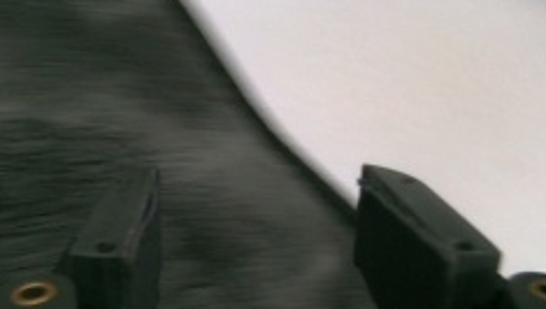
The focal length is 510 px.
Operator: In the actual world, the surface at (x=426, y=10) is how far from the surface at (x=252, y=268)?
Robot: 194 millimetres
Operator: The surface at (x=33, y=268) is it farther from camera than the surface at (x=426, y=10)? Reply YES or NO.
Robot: NO
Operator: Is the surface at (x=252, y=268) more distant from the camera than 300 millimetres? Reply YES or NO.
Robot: NO
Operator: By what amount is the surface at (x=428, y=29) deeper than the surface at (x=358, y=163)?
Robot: 73 millimetres
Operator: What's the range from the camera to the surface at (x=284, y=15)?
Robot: 251 millimetres
